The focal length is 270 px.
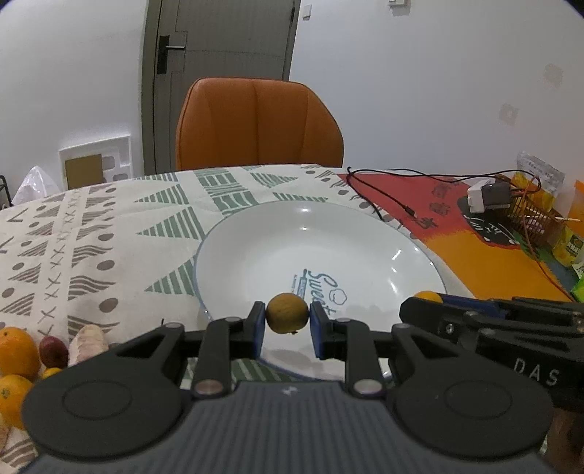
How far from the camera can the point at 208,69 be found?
4.125 ft

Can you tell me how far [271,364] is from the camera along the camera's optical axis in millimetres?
134

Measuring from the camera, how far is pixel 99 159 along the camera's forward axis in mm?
1203

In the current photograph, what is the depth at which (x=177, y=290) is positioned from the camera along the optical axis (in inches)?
8.26

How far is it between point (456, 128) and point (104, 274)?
92.0 cm

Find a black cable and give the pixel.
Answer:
[408,210]

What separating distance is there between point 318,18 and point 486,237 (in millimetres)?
1406

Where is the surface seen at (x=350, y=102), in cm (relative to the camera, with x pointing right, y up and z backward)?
(27.5, 63.6, -108.3)

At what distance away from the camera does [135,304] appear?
0.19 meters

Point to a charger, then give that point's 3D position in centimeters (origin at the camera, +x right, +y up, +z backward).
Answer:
(487, 195), at (40.8, 9.8, -44.2)

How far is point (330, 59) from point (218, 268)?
4.348ft

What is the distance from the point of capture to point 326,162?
74.5cm

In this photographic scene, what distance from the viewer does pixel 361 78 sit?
97.8 cm

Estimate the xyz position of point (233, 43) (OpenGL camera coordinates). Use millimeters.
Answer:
(-317, 1142, -1214)

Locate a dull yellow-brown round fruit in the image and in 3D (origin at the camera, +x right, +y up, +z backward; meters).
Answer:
(287, 313), at (-0.001, -0.037, -0.140)

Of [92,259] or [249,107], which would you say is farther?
[249,107]

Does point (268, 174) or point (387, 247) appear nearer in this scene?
point (387, 247)

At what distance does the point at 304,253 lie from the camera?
26.6 centimetres

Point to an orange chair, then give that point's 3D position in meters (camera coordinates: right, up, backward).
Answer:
(257, 124), at (-0.084, 0.321, -0.681)

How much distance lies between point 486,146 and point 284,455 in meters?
0.86

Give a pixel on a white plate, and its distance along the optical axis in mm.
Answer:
[256, 255], 247 mm

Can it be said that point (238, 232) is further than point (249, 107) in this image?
No
